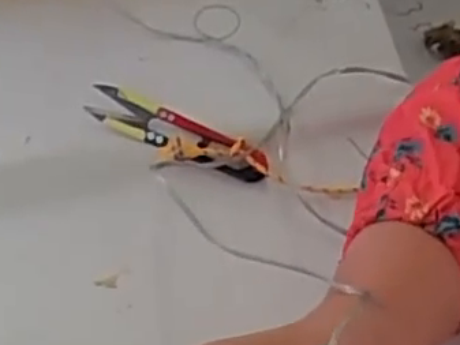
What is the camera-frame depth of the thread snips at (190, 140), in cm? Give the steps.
Edges: (87, 106), (263, 179)
Physical span across the line of sight: about 10.5 cm
Span in pixels = sqrt((263 - 87)^2 + (179 - 106)^2) = 191 px
Focal length: about 790 px
Distance from the camera = focal length * physical span / span in pixels = 790 * 10.5 / 191 = 43.4 cm
